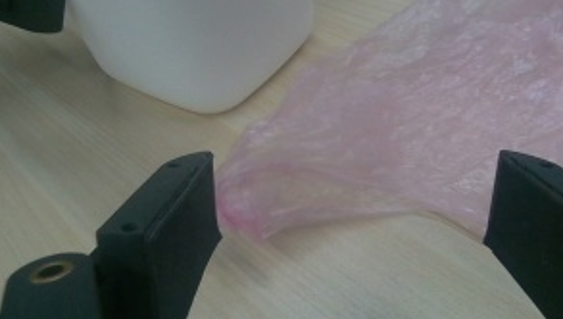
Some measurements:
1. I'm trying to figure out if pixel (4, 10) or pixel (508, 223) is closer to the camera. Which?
Pixel (508, 223)
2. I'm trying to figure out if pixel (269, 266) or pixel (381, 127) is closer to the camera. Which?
Pixel (269, 266)
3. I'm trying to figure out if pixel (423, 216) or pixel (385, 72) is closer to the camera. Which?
Pixel (423, 216)
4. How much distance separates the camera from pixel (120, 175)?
199 mm
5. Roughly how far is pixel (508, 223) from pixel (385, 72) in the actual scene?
148 mm
